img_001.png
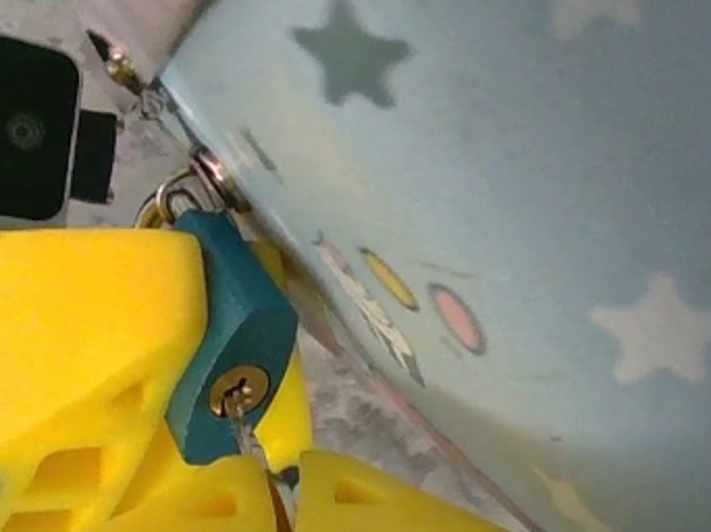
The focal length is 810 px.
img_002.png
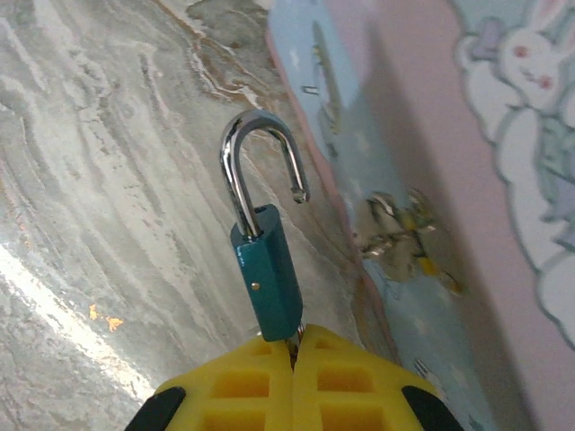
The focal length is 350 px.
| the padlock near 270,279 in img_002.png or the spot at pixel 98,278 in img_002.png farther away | spot at pixel 98,278 in img_002.png |
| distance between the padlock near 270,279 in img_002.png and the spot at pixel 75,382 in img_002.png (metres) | 0.088 |
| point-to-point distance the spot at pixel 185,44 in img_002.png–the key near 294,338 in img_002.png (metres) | 0.105 |
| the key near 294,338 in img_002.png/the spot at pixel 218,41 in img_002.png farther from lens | spot at pixel 218,41 in img_002.png |
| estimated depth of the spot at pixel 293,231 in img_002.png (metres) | 0.126 |
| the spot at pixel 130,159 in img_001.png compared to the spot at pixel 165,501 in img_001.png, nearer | spot at pixel 165,501 in img_001.png |
